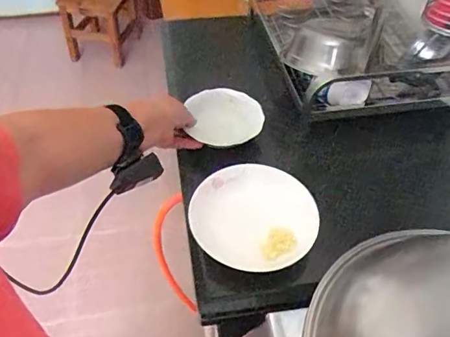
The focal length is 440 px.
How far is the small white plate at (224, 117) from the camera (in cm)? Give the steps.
Opposite edges: (184, 129), (262, 128)
Physical span ≈ 12.8 cm
Span in the image = √((262 - 184)² + (129 - 128)²) = 78 px
Distance from the camera = focal length × physical span / span in the image = 440 × 12.8 / 78 = 72.2 cm
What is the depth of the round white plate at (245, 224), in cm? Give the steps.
Opposite edges: (187, 217), (319, 217)
Physical span ≈ 18.6 cm
Span in the image = 319 - 187 = 132 px
Distance from the camera = focal length × physical span / span in the image = 440 × 18.6 / 132 = 62.0 cm
